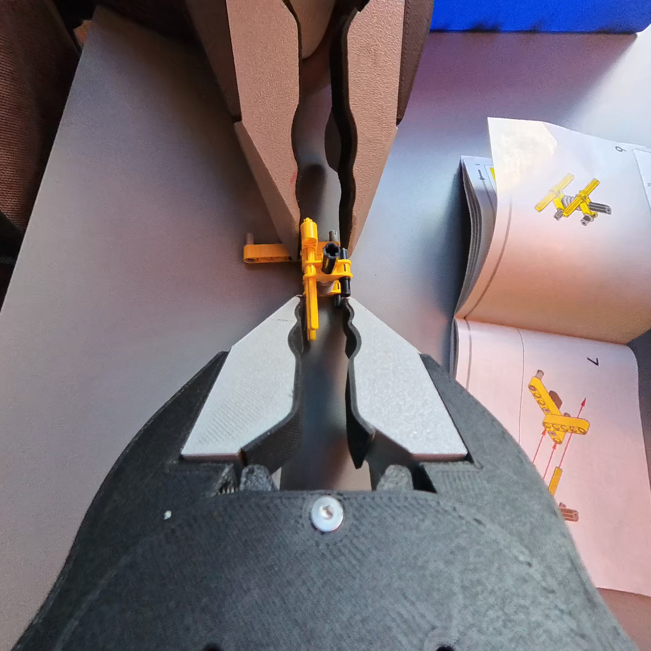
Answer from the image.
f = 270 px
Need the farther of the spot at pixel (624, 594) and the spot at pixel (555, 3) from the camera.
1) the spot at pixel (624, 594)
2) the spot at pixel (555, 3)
2
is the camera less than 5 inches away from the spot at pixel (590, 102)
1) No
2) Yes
1
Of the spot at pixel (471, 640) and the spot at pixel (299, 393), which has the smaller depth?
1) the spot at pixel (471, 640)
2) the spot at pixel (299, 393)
1
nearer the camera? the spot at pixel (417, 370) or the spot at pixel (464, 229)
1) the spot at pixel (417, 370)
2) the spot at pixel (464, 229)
1
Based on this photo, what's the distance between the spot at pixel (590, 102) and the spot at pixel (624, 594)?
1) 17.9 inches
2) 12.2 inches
2
